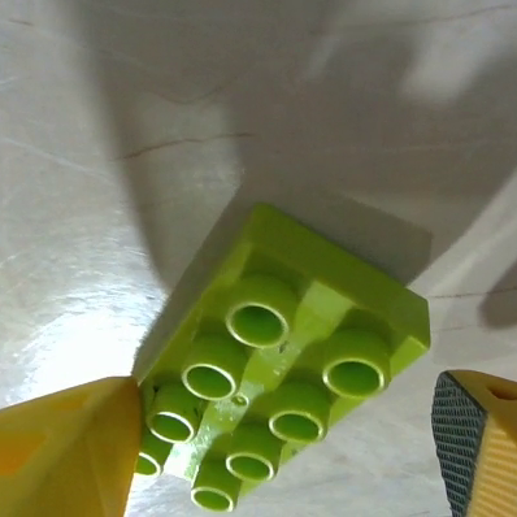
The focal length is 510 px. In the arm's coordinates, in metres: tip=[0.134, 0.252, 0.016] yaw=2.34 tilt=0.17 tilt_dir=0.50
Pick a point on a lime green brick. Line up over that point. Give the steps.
Lime green brick: at (285, 348)
Where the gripper would land: (286, 399)
Offset right in the image ≈ 0.000 m
Offset up in the image ≈ 0.016 m
Image right, in the arm's axes = (cos(yaw), sin(yaw)) = (cos(2.34), sin(2.34)) = (-0.696, 0.718)
Image up, in the arm's axes = (-sin(yaw), cos(yaw)) = (-0.718, -0.696)
Move = offset right × image right + offset up × image up = 0.000 × (-0.696, 0.718) + 0.016 × (-0.718, -0.696) = (-0.011, -0.011) m
Goal = tip + move = (0.134, 0.252) + (-0.011, -0.011) = (0.123, 0.241) m
Length of the move = √((-0.011)² + (-0.011)²) = 0.016 m
Lined up before the move (within 0.02 m)? 0.016 < 0.02, so yes
